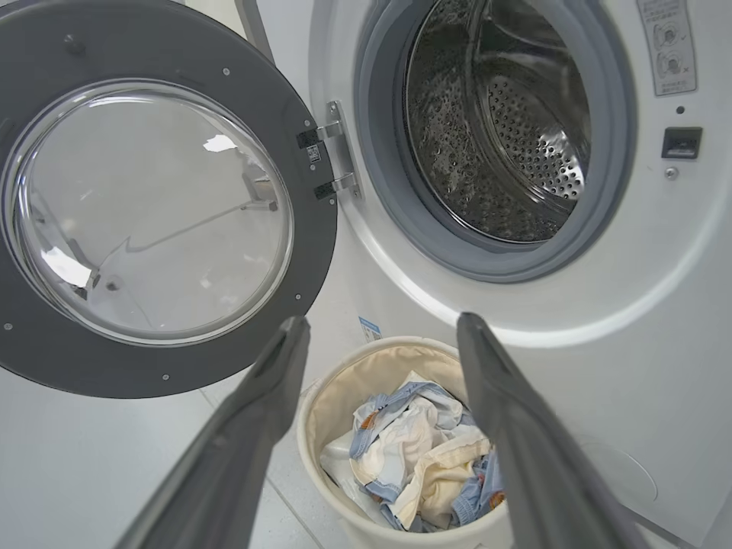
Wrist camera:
Q: How much distance separates the camera from the spot at (59, 258)?
A: 0.398 m
Q: what depth is the hinge near (344, 157) at
A: 0.552 m
Q: How far does the spot at (223, 464) lie from the point of view of this shot?
A: 0.065 m
Q: Pick the nearer of the spot at (306, 146) and the spot at (45, 41).
A: the spot at (45, 41)
Q: Which sits further from the lens, the spot at (348, 492) or the spot at (348, 229)?
A: the spot at (348, 229)
